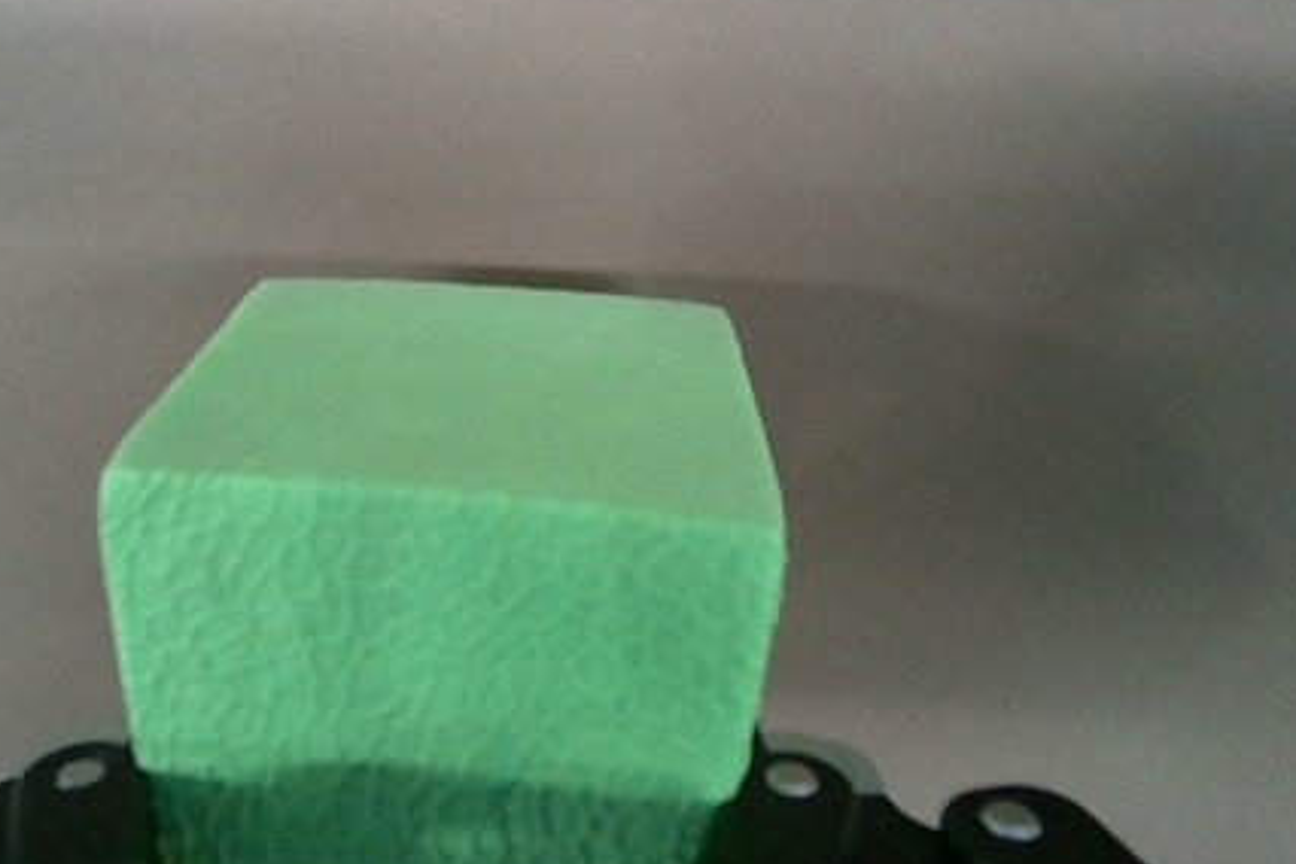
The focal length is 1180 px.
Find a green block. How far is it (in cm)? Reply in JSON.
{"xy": [430, 527], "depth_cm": 10.3}
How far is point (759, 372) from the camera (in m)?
0.185
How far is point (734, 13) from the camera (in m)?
0.167
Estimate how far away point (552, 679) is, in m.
0.107
